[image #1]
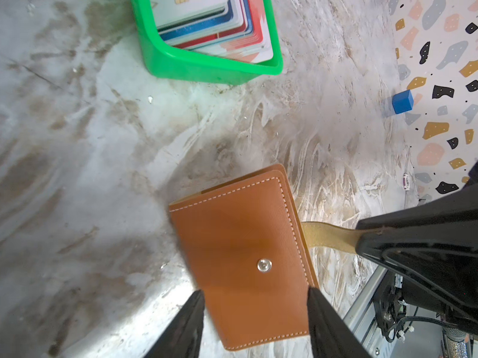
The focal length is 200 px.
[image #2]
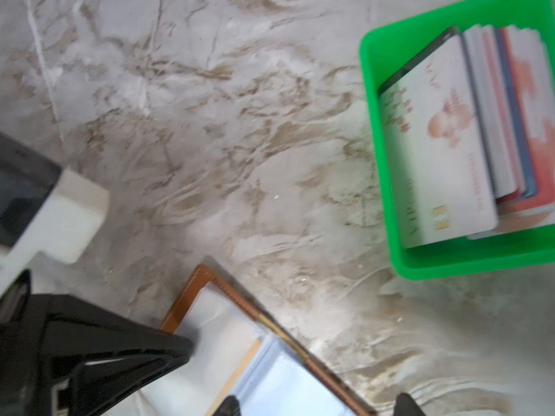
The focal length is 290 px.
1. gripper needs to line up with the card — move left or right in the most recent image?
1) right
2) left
1
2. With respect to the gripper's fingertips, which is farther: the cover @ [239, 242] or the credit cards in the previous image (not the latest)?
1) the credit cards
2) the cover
1
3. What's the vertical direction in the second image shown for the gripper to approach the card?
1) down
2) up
2
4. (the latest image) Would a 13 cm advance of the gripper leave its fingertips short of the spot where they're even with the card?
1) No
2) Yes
1
